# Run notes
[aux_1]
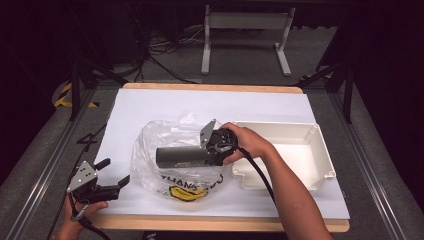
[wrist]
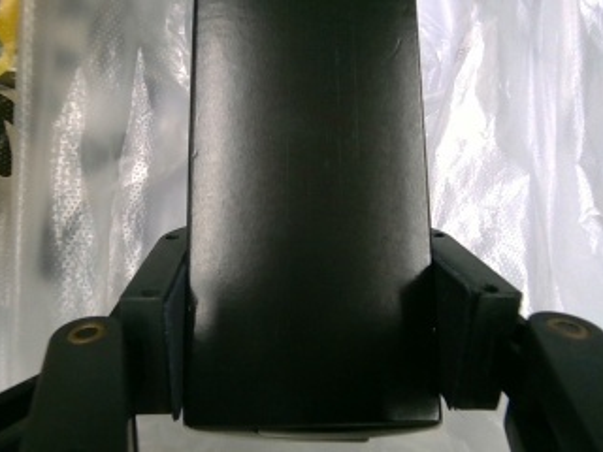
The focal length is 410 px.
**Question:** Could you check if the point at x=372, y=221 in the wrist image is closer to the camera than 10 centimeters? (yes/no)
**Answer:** yes

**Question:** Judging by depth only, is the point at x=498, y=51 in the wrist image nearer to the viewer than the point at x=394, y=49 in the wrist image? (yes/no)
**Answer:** no

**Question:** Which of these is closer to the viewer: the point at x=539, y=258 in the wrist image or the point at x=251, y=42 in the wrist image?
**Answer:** point at x=251, y=42 in the wrist image

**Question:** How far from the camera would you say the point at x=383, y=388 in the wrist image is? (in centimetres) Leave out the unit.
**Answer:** 8.0

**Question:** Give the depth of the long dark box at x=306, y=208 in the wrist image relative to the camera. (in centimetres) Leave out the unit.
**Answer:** 8.4

